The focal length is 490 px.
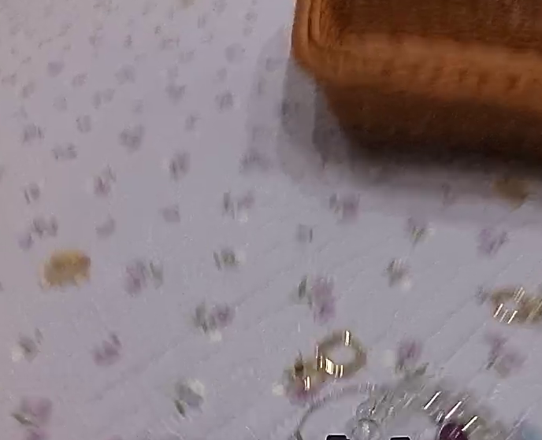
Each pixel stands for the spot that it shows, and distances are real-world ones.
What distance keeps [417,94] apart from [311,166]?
0.065 m

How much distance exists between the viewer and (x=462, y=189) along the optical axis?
0.235m

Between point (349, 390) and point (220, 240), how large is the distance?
83 mm

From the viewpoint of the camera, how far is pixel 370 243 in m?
0.203

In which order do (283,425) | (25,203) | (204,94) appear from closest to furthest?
(283,425)
(25,203)
(204,94)

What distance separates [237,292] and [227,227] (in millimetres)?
35

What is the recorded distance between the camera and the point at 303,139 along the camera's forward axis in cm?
26.0

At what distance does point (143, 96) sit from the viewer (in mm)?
293

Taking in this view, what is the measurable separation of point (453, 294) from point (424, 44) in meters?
0.234

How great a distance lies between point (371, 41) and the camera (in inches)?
13.55

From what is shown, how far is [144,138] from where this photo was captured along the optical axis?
0.846ft

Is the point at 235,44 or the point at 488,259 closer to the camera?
the point at 488,259

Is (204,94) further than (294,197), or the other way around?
(204,94)

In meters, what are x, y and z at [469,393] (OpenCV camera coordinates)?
(0.068, 0.059, 0.151)

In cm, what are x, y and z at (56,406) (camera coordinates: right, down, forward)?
(-7.6, 5.8, 14.6)

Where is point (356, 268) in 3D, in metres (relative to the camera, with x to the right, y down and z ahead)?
(0.034, 0.019, 0.192)

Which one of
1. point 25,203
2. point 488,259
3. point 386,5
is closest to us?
point 488,259

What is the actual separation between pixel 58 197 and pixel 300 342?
0.140 m

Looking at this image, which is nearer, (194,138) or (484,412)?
(484,412)

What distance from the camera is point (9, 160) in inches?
9.79

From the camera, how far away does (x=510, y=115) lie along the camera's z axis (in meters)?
0.202

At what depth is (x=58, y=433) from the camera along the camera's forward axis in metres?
0.139

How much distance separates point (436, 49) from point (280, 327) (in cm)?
26.6
